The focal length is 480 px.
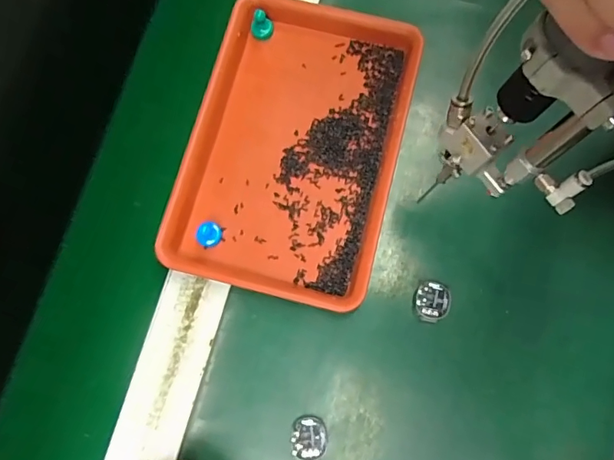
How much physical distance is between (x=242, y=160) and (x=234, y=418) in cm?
19.3

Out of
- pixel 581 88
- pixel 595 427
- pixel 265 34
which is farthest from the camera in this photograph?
pixel 265 34

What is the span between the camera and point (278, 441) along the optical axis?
338 millimetres

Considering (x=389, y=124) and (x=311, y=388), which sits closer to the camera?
(x=311, y=388)

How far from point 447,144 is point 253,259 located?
171 millimetres

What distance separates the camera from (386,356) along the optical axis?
35.4 centimetres

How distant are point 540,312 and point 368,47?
253 millimetres

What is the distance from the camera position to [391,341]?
1.169 ft

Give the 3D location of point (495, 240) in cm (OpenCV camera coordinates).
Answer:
(14.1, 0.8, 35.5)

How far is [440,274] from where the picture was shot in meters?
0.363

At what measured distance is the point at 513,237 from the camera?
1.156 feet

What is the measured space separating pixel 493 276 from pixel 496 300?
0.018 meters

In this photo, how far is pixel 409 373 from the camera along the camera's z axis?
351 millimetres

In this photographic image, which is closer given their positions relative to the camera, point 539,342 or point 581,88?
point 581,88

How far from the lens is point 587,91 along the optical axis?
18.5 cm

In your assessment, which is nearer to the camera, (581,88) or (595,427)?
(581,88)

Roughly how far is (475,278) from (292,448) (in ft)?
0.592

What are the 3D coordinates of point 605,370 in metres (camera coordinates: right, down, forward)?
(0.217, 0.102, 0.341)

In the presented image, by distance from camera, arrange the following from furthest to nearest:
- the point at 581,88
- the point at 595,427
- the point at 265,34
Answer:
the point at 265,34 → the point at 595,427 → the point at 581,88

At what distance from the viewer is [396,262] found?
1.212ft

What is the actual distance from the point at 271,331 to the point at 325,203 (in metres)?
0.105

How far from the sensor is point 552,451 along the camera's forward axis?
13.23 inches

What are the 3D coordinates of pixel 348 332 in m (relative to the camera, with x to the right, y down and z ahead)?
(0.031, 0.076, 0.357)
